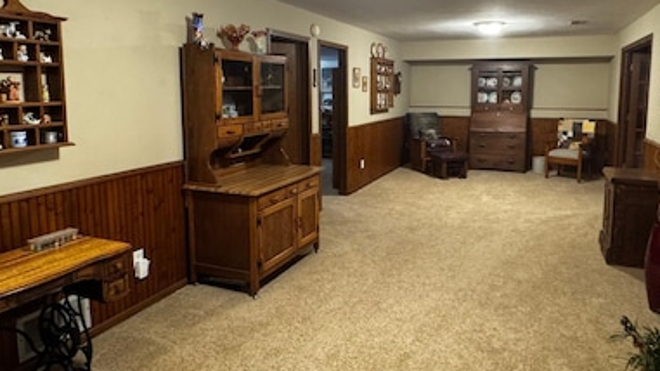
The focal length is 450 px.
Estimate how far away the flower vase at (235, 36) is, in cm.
340.1
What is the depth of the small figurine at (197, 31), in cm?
316.0
